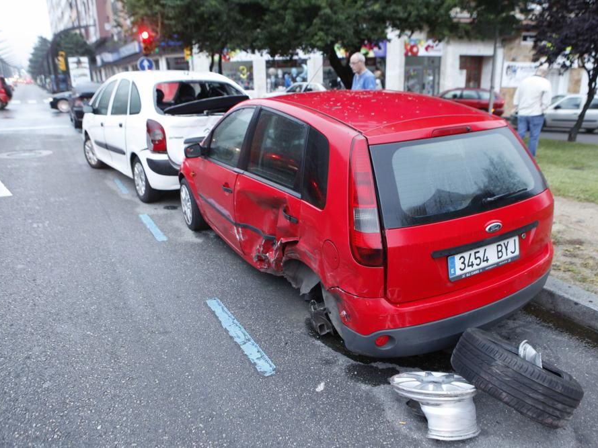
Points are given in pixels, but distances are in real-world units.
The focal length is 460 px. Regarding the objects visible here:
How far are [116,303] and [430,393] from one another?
2.58 m

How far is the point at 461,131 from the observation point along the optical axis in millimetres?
2744

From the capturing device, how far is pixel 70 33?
59323mm

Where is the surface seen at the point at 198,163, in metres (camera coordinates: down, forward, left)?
(-0.61, 4.73, 1.02)

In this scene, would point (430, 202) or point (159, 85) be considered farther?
point (159, 85)

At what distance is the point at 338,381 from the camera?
2766 millimetres

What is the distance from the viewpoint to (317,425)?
2.43m

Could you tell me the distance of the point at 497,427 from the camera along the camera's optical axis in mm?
2388

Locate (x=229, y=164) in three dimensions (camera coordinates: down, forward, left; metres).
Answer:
(-0.51, 4.00, 0.59)

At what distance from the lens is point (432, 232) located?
8.03 feet

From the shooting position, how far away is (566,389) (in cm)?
223

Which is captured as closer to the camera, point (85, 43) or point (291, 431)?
point (291, 431)

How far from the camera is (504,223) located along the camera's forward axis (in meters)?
2.65

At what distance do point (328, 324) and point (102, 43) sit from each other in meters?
59.8

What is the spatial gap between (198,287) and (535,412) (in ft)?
8.95

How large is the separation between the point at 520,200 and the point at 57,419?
2.90m

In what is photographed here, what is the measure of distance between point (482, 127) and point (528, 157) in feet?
1.41

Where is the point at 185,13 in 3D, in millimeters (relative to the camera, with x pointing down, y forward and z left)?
(-5260, 11648, 2820)

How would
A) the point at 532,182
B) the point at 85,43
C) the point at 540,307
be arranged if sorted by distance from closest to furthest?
the point at 532,182
the point at 540,307
the point at 85,43

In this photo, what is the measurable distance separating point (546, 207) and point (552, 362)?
0.98 m

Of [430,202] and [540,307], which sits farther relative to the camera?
[540,307]

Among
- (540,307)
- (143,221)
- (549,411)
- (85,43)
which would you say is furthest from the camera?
(85,43)

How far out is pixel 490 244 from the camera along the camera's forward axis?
2.64 meters
